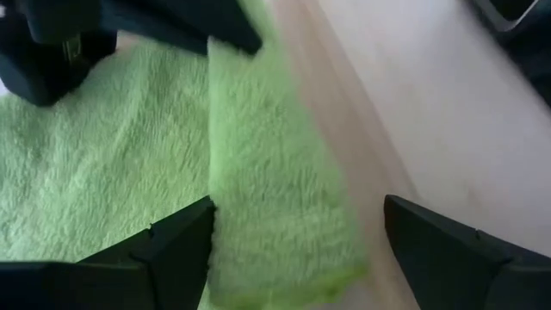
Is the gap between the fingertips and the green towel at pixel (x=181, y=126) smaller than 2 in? no
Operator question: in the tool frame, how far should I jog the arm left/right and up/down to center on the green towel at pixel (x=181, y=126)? 2.4 in to the left / 0.8 in up
